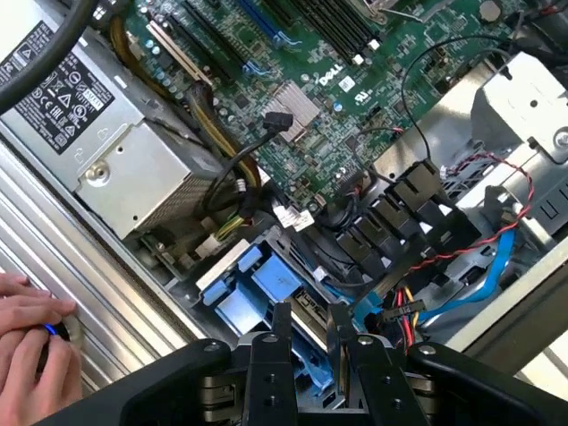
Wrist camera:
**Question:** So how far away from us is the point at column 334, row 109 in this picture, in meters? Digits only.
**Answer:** 0.349

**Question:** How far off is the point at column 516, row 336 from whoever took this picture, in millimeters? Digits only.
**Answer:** 209

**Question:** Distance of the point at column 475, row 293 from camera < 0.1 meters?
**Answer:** No

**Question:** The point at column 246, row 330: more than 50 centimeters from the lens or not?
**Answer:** No

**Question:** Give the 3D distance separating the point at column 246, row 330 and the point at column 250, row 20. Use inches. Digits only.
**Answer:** 11.8

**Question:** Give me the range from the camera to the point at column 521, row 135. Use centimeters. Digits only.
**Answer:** 27.1

